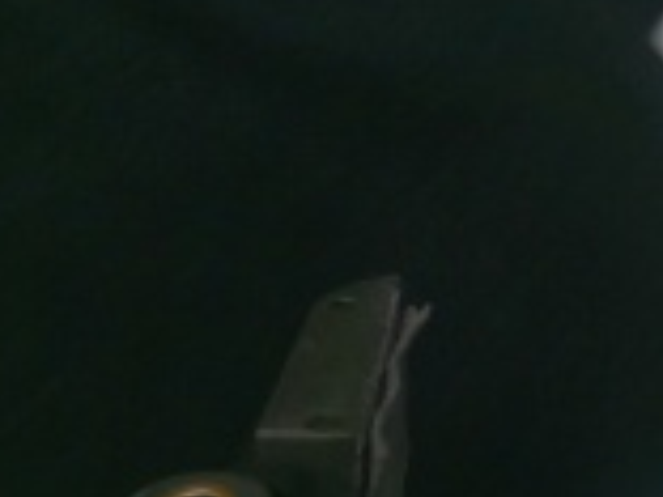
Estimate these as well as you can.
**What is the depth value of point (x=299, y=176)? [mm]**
221 mm

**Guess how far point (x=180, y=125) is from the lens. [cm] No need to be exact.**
24 cm

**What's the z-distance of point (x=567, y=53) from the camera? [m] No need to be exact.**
0.24 m

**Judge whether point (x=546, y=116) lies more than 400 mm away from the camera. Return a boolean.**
False

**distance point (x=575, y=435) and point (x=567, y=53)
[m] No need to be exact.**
0.12 m

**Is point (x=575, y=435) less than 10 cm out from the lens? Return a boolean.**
False

